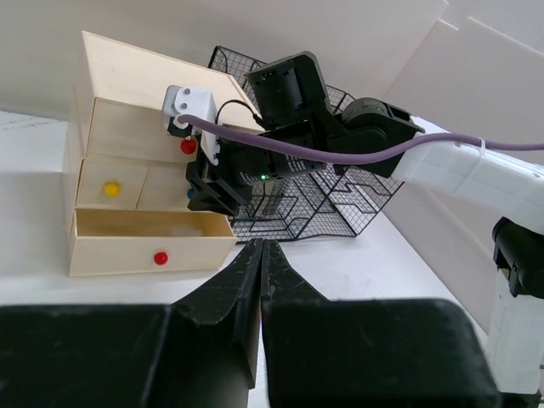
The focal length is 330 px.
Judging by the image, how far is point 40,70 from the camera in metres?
0.595

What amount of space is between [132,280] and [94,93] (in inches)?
10.25

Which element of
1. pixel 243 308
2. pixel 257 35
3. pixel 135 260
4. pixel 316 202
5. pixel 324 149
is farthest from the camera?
pixel 316 202

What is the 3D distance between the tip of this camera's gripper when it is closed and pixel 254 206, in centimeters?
55.6

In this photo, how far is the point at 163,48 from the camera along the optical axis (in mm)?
659

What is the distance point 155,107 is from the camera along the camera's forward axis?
14.65 inches

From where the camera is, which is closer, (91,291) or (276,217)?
(91,291)

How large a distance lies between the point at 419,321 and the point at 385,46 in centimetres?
101.3

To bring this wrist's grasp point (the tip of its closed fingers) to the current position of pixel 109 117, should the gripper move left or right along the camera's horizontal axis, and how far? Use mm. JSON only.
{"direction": "left", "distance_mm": 171}

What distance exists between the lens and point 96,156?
1.252 feet

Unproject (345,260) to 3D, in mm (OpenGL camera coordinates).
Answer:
(162, -118, -757)

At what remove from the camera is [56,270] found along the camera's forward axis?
0.432 m

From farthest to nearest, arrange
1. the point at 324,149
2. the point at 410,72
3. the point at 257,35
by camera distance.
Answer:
the point at 410,72 > the point at 257,35 > the point at 324,149

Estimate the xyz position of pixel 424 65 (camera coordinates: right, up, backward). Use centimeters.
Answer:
(42.5, 40.7, -93.4)

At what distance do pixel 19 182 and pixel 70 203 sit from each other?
0.413 ft

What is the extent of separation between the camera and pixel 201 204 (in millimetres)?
433

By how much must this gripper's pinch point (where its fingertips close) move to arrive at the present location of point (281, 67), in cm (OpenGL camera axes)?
(1.3, 14.7, -15.7)

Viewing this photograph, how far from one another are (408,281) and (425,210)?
231 mm

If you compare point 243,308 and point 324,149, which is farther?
point 324,149

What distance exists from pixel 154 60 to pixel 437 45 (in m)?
0.797

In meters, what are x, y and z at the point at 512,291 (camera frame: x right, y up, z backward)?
(0.279, -0.097, -0.385)

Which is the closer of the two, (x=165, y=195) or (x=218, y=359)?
(x=218, y=359)

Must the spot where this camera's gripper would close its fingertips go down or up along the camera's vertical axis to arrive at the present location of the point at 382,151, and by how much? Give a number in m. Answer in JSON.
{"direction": "up", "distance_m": 0.069}

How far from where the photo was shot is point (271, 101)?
318mm

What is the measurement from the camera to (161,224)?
520 millimetres

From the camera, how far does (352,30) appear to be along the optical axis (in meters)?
0.815

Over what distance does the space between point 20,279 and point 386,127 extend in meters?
0.456
